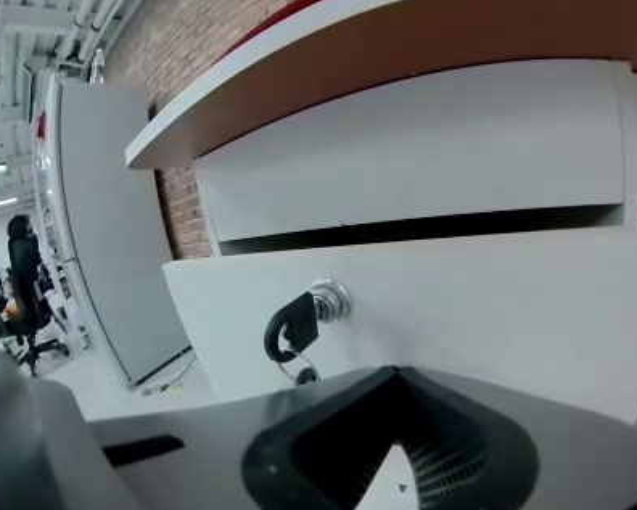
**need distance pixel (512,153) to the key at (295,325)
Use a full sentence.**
The distance of pixel (512,153) from the key at (295,325) is about 13.1 cm.

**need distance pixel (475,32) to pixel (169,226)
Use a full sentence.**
The distance of pixel (475,32) from pixel (169,226) is about 169.2 cm.

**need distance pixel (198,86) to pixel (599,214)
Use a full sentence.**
The distance of pixel (198,86) from pixel (599,214) is about 23.1 cm.

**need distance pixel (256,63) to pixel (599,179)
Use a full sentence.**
The distance of pixel (256,63) from pixel (599,179) is about 16.8 cm.

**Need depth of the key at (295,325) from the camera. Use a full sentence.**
In camera coordinates, the key at (295,325) has a depth of 10.7 cm.

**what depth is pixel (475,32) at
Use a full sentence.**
The camera depth at pixel (475,32) is 6.1 cm.

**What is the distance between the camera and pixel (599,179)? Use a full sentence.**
The z-distance from the camera to pixel (599,179) is 6.6 cm.

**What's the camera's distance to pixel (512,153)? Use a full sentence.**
By my estimate, pixel (512,153) is 8.9 cm from the camera.

